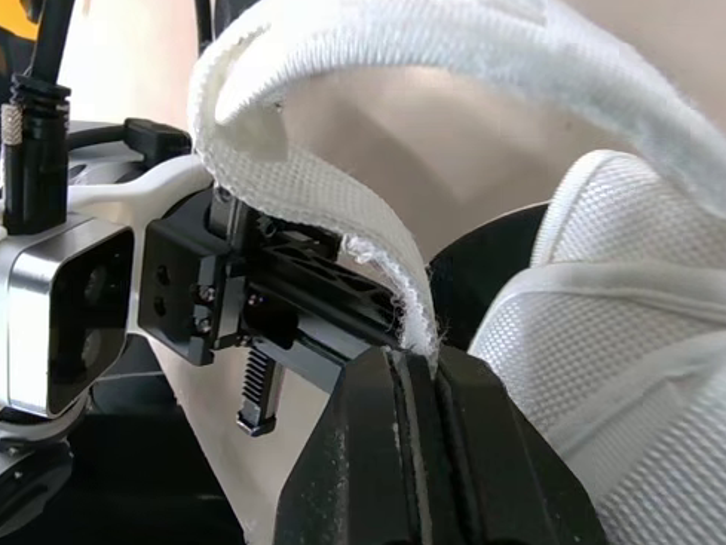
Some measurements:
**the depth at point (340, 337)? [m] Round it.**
Point (340, 337) sits about 0.16 m away.

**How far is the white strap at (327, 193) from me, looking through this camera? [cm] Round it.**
It's 9 cm away.

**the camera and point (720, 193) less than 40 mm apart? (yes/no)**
No.

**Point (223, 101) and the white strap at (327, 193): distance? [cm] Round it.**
roughly 2 cm

